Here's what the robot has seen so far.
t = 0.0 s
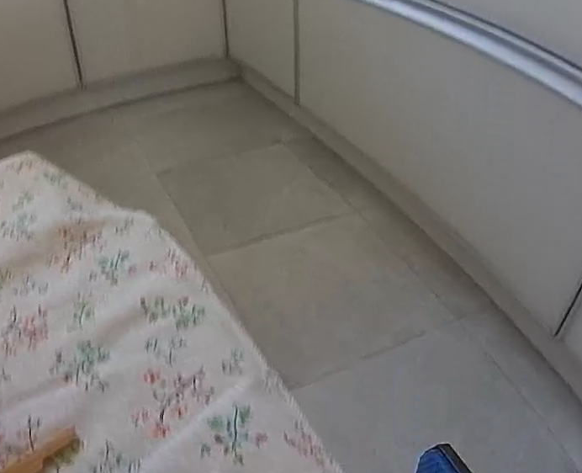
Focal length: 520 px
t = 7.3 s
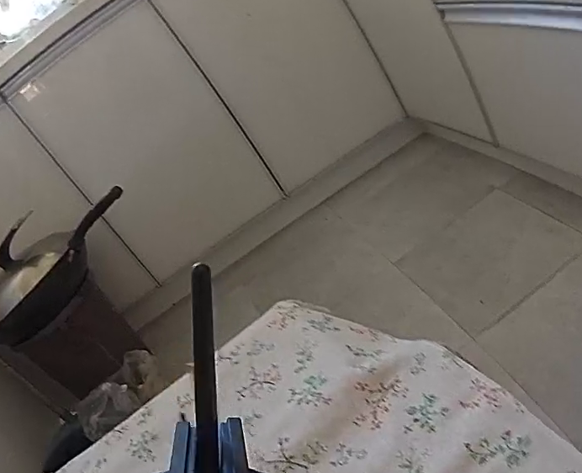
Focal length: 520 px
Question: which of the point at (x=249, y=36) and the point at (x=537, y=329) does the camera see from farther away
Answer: the point at (x=249, y=36)

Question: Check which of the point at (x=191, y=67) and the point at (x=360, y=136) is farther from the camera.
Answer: the point at (x=360, y=136)

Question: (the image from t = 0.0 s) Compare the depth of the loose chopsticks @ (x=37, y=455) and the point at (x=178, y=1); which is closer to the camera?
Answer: the loose chopsticks @ (x=37, y=455)

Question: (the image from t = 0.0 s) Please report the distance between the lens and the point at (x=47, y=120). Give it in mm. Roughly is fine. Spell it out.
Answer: one thousand two hundred forty-four millimetres

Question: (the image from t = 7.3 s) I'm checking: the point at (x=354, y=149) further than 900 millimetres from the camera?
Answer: yes

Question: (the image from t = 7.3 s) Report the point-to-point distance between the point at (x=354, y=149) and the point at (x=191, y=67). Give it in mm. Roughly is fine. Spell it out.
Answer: four hundred seventy-seven millimetres

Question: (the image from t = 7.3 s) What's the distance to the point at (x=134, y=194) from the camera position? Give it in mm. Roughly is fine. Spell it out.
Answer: one thousand two hundred twenty-six millimetres

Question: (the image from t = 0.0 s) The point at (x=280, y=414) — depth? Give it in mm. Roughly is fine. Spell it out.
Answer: three hundred thirty-two millimetres

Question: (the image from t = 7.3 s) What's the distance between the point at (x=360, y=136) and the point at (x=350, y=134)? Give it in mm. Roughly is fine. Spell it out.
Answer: thirty-one millimetres

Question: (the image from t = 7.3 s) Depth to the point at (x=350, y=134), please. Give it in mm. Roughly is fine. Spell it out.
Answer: one thousand three hundred fifty-three millimetres

